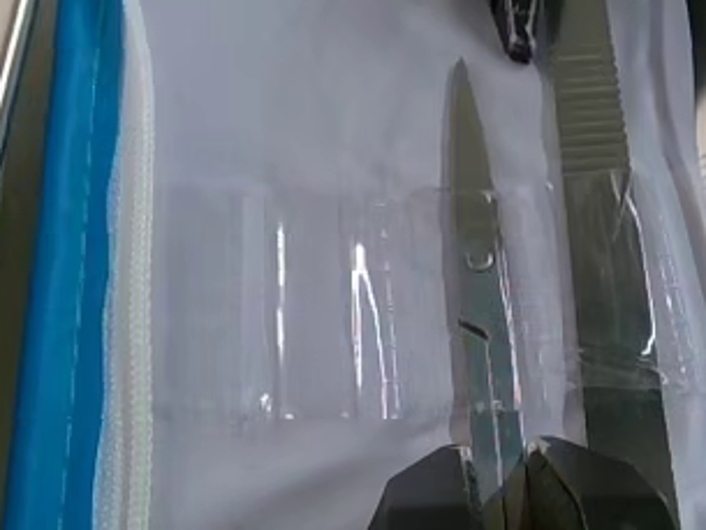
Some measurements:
- Distance of the spot at pixel x=621, y=193 from the lens?
- 0.123 m
- Depth difference? the spot at pixel x=665, y=12 vs. the spot at pixel x=640, y=276.
- 0.031 m
- If you measured from the camera, would the spot at pixel x=586, y=79 or the spot at pixel x=38, y=339 be closer?
- The spot at pixel x=38, y=339
- Guess how far the spot at pixel x=359, y=24 is from the lens.
- 0.141 m
